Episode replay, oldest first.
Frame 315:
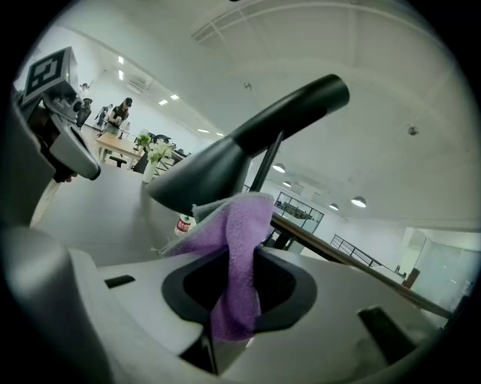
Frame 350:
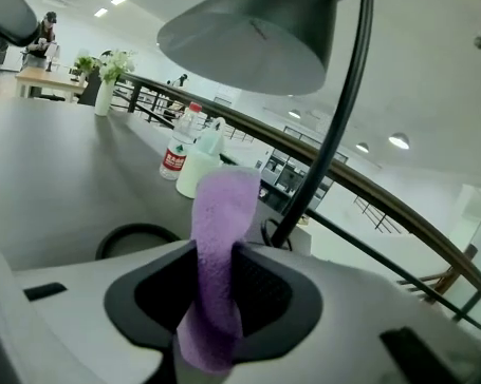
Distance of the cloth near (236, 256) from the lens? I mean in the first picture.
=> Around 9.2 cm
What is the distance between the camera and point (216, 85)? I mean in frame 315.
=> Around 210.8 cm
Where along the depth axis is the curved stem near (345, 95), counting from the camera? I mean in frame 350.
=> Around 8.5 cm
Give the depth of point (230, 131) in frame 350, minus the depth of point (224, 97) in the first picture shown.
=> 348.1 cm
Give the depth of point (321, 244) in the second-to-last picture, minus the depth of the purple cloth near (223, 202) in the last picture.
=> 38.1 cm
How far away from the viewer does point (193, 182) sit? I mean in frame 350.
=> Around 38.3 cm
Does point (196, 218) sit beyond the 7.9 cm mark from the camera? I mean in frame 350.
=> Yes
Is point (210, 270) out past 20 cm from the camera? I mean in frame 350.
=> No
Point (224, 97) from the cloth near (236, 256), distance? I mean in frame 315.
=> Around 340.2 cm
